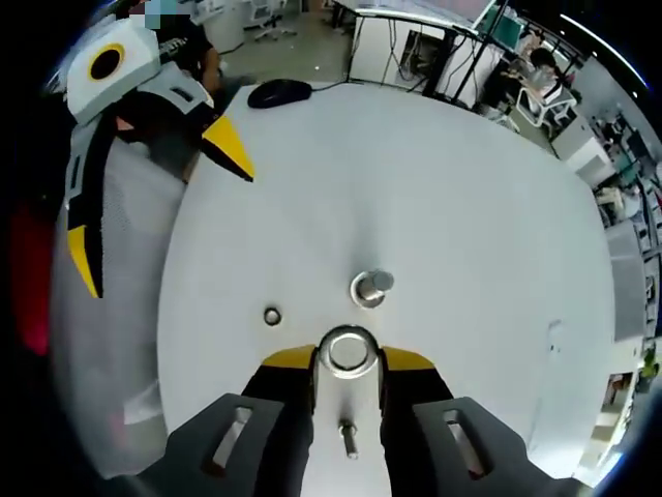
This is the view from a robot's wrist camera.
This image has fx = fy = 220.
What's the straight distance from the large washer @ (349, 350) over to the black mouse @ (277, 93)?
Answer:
Best guess: 38 centimetres.
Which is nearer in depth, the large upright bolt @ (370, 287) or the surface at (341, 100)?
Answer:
Going with the large upright bolt @ (370, 287).
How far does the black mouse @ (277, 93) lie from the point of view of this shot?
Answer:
28 centimetres, roughly.
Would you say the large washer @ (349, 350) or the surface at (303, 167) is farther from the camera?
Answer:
That's the surface at (303, 167).
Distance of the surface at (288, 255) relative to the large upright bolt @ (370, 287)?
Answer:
10 centimetres
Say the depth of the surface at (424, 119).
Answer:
Around 31 centimetres.
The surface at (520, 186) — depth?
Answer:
I'd say 29 centimetres.
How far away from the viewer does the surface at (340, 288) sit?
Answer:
I'd estimate 22 centimetres.
